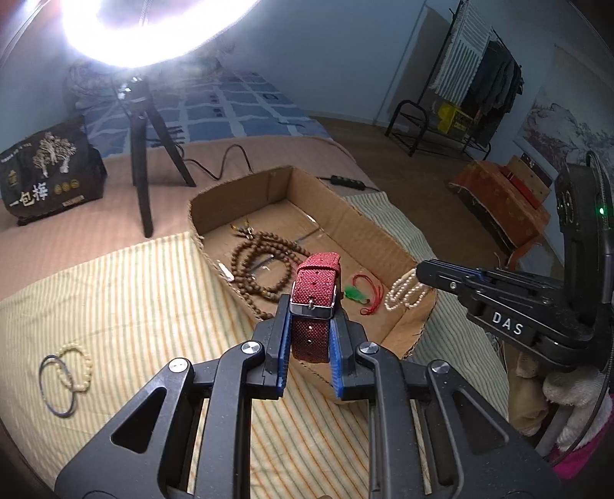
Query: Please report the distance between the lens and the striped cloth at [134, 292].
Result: around 8.2 in
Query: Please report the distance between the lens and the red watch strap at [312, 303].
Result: around 4.0 in
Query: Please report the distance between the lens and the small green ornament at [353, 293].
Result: around 10.6 in
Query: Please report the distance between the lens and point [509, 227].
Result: around 42.8 in
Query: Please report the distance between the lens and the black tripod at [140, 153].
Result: around 8.7 in
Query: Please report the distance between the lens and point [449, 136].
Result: around 67.0 in
